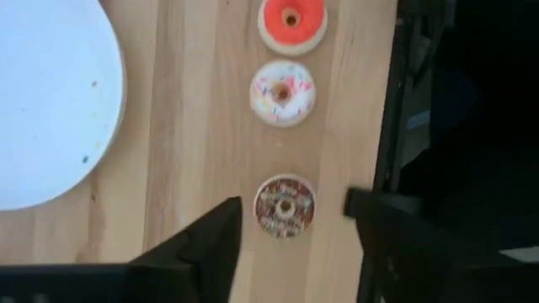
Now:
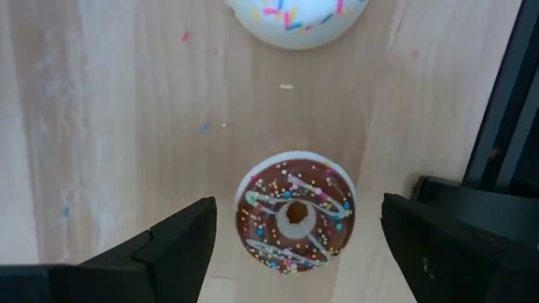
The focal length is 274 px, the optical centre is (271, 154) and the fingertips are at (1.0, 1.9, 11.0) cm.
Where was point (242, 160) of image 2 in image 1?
[258, 180]
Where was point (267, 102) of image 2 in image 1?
[270, 151]
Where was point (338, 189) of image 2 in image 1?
[304, 190]
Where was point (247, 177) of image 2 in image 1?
[260, 187]
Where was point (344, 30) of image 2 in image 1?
[304, 119]
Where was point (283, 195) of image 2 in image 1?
[278, 194]
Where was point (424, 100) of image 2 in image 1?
[346, 148]
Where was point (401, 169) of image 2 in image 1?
[339, 183]
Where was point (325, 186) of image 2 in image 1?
[298, 188]
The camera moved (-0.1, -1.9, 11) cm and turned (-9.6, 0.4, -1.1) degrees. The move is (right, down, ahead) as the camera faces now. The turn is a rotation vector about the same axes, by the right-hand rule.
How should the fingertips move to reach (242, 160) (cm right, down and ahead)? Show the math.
Same point in image 1: (258, 180)
Lens distortion: small
Corrected for the turn = (258, 180) rotated by (9.6, -0.4, 1.1) degrees = (256, 134)
Parallax in y = 134 - 160 = -26 px
Pixels from centre = 134 - 154 = -20 px
Depth = (focal length * move down - pixels from centre * move ahead) / parallax = (274 * (-1.9) - (-20) * 11) / (-26) = (-520.6 - (-220)) / (-26) = -300.6 / (-26) = 11.6 cm
Right of the camera = (x - centre x) * depth / focal length = (242 - 271) * 11.6 / 274 = -1.2 cm
Down from the camera = (y - centre y) * depth / focal length = (160 - 154) * 11.6 / 274 = 0.3 cm
From the fingertips = (right, down, depth) - fingertips = (-1.2, 0.3, 11.6) - (1.0, 1.9, 11.0) = (-2.2, -1.6, 0.6) cm
Between the fingers? maybe
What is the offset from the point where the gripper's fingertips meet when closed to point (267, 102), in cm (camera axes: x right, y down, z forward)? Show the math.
Same point in image 1: (270, 151)
Lens distortion: small
Corrected for the turn = (270, 151) rotated by (9.6, -0.4, 1.1) degrees = (269, 105)
Parallax in y = 105 - 102 = 3 px, too small to triangulate
Estimated depth: about 10.8 cm
Right of the camera = (x - centre x) * depth / focal length = (267 - 271) * 10.8 / 274 = -0.2 cm
Down from the camera = (y - centre y) * depth / focal length = (102 - 154) * 10.8 / 274 = -2.0 cm
From the fingertips = (right, down, depth) - fingertips = (-0.2, -2.0, 10.8) - (1.0, 1.9, 11.0) = (-1.2, -3.9, -0.2) cm
Between the fingers? no
